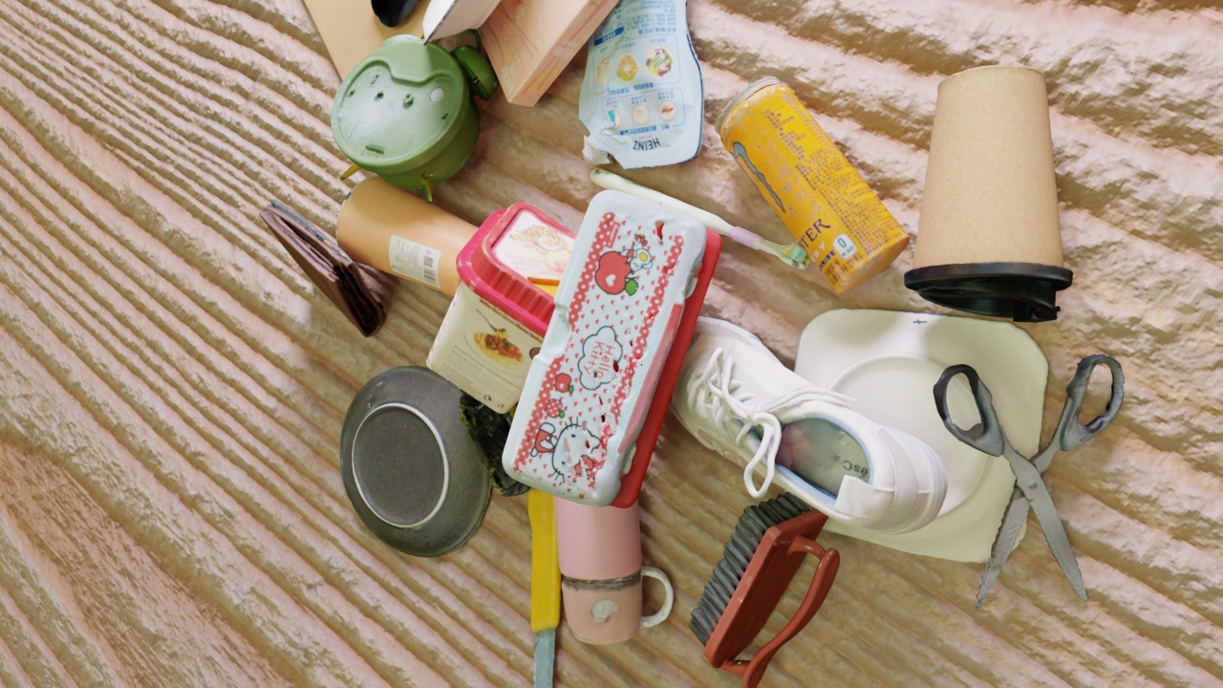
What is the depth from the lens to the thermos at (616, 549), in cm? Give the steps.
Edge pixels: (562, 499), (610, 645)
True span across the view ≈ 11.9 cm
Apparent span = √((610 − 562)² + (645 − 499)²) = 154 px
Focal length ≈ 880 px
Depth = focal length × true span / apparent span = 880 × 11.9 / 154 = 68.0 cm
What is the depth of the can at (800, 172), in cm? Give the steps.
Edge pixels: (740, 91), (879, 273)
True span across the view ≈ 15.3 cm
Apparent span = √((879 − 740)² + (273 − 91)²) = 229 px
Depth = focal length × true span / apparent span = 880 × 15.3 / 229 = 58.8 cm
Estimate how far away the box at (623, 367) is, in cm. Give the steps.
Edge pixels: (660, 204), (561, 497)
True span across the view ≈ 20.7 cm
Apparent span = √((660 − 561)² + (497 − 204)²) = 309 px
Depth = focal length × true span / apparent span = 880 × 20.7 / 309 = 59.0 cm
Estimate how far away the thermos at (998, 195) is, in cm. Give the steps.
Edge pixels: (1027, 67), (981, 315)
True span across the view ≈ 15.1 cm
Apparent span = √((1027 − 981)² + (315 − 67)²) = 252 px
Depth = focal length × true span / apparent span = 880 × 15.1 / 252 = 52.7 cm
